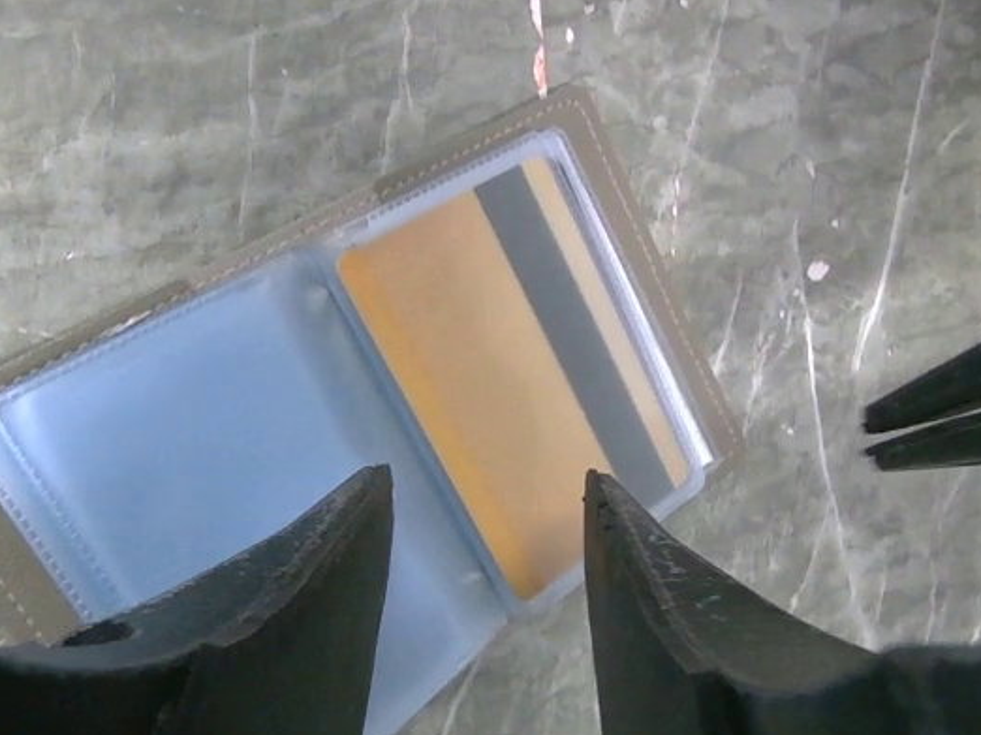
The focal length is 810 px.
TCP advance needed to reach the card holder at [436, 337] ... 4 cm
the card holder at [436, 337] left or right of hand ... left
